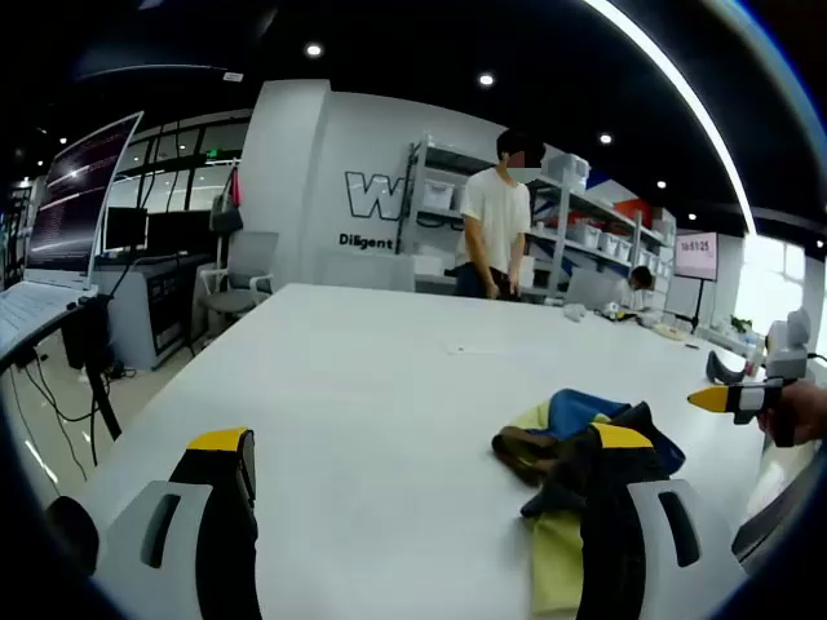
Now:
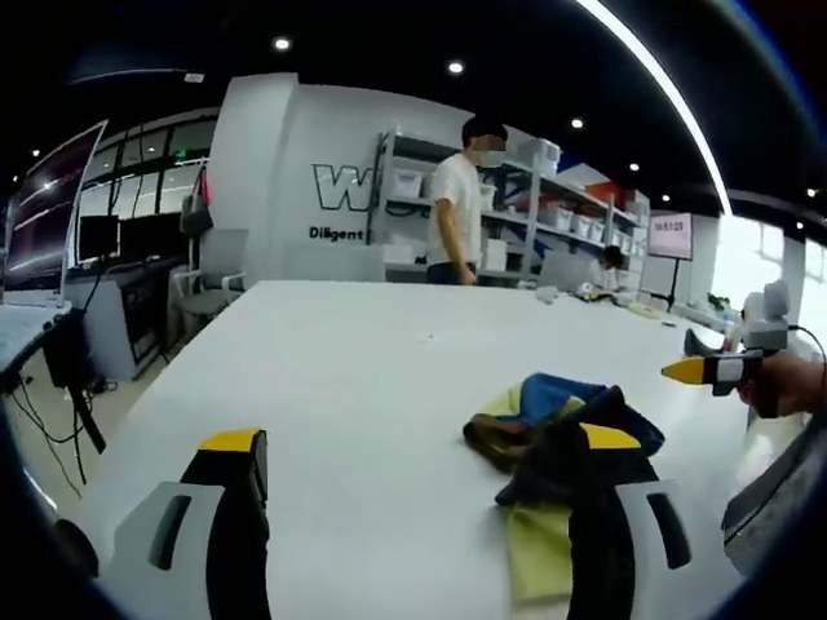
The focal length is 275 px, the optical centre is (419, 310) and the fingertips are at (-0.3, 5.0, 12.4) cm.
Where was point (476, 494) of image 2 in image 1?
[501, 506]
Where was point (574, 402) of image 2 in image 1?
[600, 418]
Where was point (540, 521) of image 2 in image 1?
[565, 533]
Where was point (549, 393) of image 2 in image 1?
[577, 409]
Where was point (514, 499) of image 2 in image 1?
[540, 510]
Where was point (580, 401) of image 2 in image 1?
[606, 417]
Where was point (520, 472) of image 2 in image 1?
[548, 486]
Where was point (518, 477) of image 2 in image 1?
[546, 490]
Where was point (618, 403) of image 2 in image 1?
[643, 420]
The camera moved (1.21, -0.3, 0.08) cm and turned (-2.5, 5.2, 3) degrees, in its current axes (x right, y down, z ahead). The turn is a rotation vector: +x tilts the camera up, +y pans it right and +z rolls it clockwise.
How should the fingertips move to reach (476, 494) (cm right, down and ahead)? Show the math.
Same point in image 1: (501, 506)
Lens distortion: too large to triangulate
Estimated depth ≈ 19.3 cm
Right of the camera ≈ 4.8 cm
Down from the camera ≈ 15.8 cm
From the fingertips = (right, down, depth) − fingertips = (4.8, 15.8, 19.3) − (-0.3, 5.0, 12.4) = (5.1, 10.8, 6.9) cm
Between the fingers? no
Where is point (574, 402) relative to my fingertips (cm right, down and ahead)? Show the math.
Same point in image 1: (600, 418)
Lens distortion: too large to triangulate
Estimated depth ≈ 27.2 cm
Right of the camera ≈ 18.2 cm
Down from the camera ≈ 10.8 cm
From the fingertips = (right, down, depth) − fingertips = (18.2, 10.8, 27.2) − (-0.3, 5.0, 12.4) = (18.5, 5.8, 14.8) cm
Between the fingers? no
